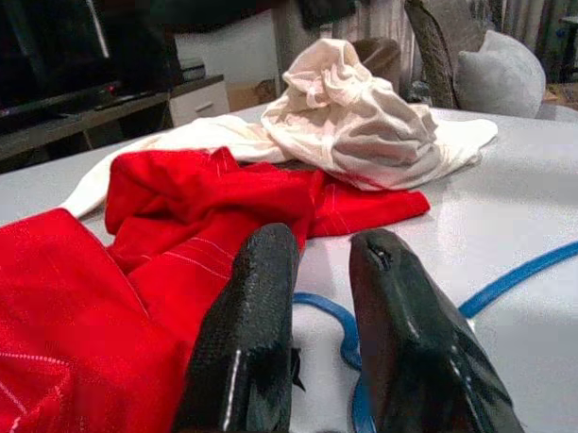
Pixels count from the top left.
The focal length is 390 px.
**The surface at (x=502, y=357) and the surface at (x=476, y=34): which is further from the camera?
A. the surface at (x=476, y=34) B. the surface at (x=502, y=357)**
A

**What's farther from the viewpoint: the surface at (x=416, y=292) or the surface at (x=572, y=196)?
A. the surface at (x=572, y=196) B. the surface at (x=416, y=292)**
A

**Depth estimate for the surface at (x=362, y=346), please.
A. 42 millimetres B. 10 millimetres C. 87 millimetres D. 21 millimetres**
C

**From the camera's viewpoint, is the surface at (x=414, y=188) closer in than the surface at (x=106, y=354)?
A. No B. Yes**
A

